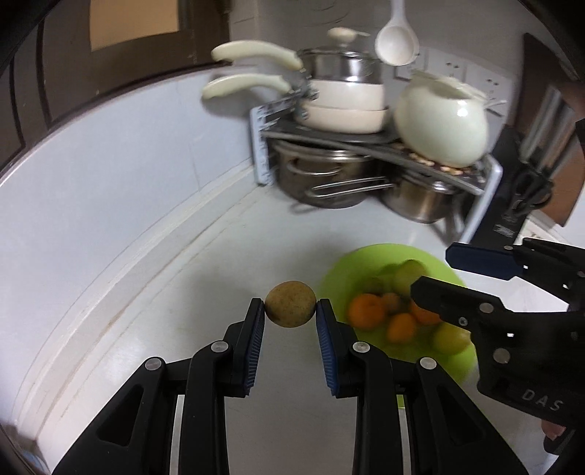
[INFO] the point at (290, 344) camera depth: 0.229 meters
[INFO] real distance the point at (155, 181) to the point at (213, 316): 0.195 meters
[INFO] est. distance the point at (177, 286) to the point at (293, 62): 0.361 meters
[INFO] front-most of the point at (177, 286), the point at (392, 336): The point at (392, 336)
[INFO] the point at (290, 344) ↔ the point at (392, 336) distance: 0.109 meters
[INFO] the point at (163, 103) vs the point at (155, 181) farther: The point at (155, 181)
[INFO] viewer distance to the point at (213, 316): 0.252 meters
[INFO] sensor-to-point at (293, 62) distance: 0.242 meters
